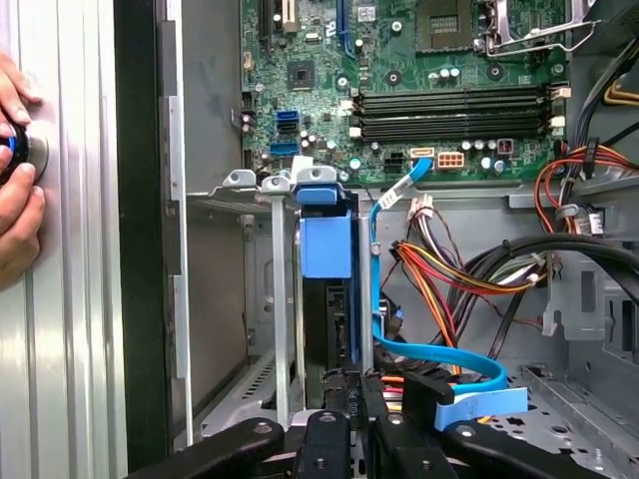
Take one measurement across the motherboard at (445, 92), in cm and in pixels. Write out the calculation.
Physical size ~ 23.0 cm
Edge pixels: (243, 92), (556, 92)
Size in pixels = 556 - 243 = 313 px
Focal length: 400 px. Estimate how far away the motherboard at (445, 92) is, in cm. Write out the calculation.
Depth = focal length * physical size / size in pixels = 400 * 23.0 / 313 = 29.4 cm
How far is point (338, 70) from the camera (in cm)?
30.8
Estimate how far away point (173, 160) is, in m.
0.17
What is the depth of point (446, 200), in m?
0.31
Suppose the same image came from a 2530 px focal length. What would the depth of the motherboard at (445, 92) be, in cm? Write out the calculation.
Depth = focal length * physical size / size in pixels = 2530 * 23.0 / 313 = 185.9 cm
